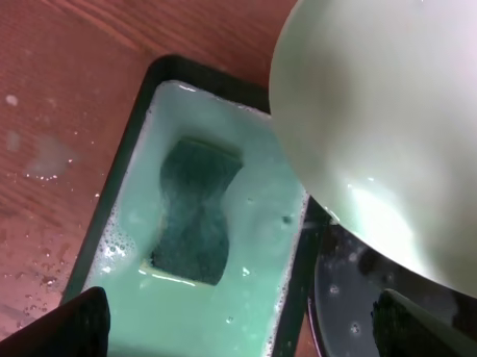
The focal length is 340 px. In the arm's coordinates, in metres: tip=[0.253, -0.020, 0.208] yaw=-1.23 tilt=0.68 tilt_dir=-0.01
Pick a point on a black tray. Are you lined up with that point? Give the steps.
Black tray: pixel (365, 328)
Going straight down, the gripper lands at: (176, 265)
Offset right in the image ≈ 0.185 m
Offset up in the image ≈ -0.060 m
Image right, in the arm's axes = (cos(yaw), sin(yaw)) = (cos(-1.23), sin(-1.23)) = (0.334, -0.942)
Image up, in the arm's axes = (-sin(yaw), cos(yaw)) = (0.942, 0.334)
Move = offset right × image right + offset up × image up = 0.185 × (0.334, -0.942) + (-0.060) × (0.942, 0.334) = (0.005, -0.194) m
Goal = tip + move = (0.253, -0.020) + (0.005, -0.194) = (0.258, -0.214) m
Distance to move = √(0.005² + (-0.194)²) = 0.194 m
Lined up (within 0.02 m)? 0.194 ≥ 0.02, so no
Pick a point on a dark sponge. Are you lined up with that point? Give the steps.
Dark sponge: pixel (198, 213)
Going straight down, the gripper lands at: (176, 265)
Offset right in the image ≈ 0.018 m
Offset up in the image ≈ 0.047 m
Image right, in the arm's axes = (cos(yaw), sin(yaw)) = (cos(-1.23), sin(-1.23)) = (0.334, -0.942)
Image up, in the arm's axes = (-sin(yaw), cos(yaw)) = (0.942, 0.334)
Move = offset right × image right + offset up × image up = 0.018 × (0.334, -0.942) + 0.047 × (0.942, 0.334) = (0.050, -0.001) m
Goal = tip + move = (0.253, -0.020) + (0.050, -0.001) = (0.303, -0.021) m
Distance to move = √(0.050² + (-0.001)²) = 0.050 m
Lined up (within 0.02 m)? 0.050 ≥ 0.02, so no
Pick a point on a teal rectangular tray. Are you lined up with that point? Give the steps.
Teal rectangular tray: pixel (126, 155)
Going straight down, the gripper lands at: (176, 265)
Offset right in the image ≈ -0.048 m
Offset up in the image ≈ 0.095 m
Image right, in the arm's axes = (cos(yaw), sin(yaw)) = (cos(-1.23), sin(-1.23)) = (0.334, -0.942)
Image up, in the arm's axes = (-sin(yaw), cos(yaw)) = (0.942, 0.334)
Move = offset right × image right + offset up × image up = -0.048 × (0.334, -0.942) + 0.095 × (0.942, 0.334) = (0.073, 0.077) m
Goal = tip + move = (0.253, -0.020) + (0.073, 0.077) = (0.326, 0.057) m
Distance to move = √(0.073² + 0.077²) = 0.106 m
Lined up (within 0.02 m)? 0.106 ≥ 0.02, so no
